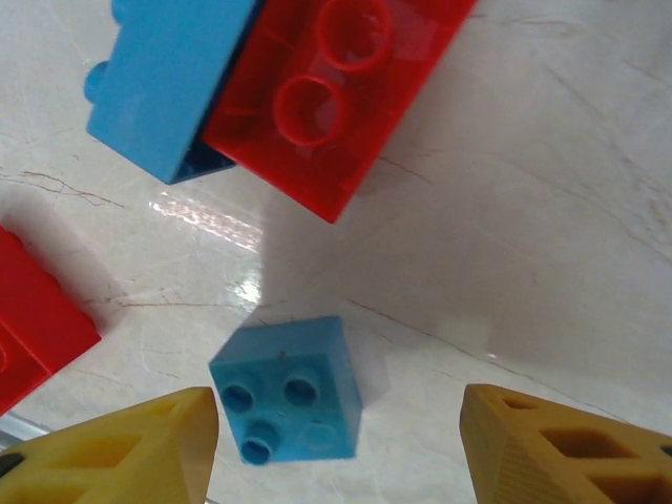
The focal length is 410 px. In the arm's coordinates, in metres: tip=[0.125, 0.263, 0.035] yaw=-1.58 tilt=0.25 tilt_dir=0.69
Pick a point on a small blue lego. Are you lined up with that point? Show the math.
Small blue lego: at (289, 389)
Where the gripper would land: (342, 391)
Error right in the image ≈ -0.012 m
Error up in the image ≈ 0.001 m
Image right, in the arm's axes = (cos(yaw), sin(yaw)) = (cos(-1.58), sin(-1.58)) = (-0.009, -1.000)
Image up, in the arm's axes = (-sin(yaw), cos(yaw)) = (1.000, -0.009)
Move = error right × image right + error up × image up = -0.012 × (-0.009, -1.000) + 0.001 × (1.000, -0.009) = (0.001, 0.012) m
Target = tip + move = (0.125, 0.263) + (0.001, 0.012) = (0.126, 0.275) m
Length of the move = √(0.001² + 0.012²) = 0.012 m
Lined up (within 0.02 m)? 0.012 < 0.02, so yes
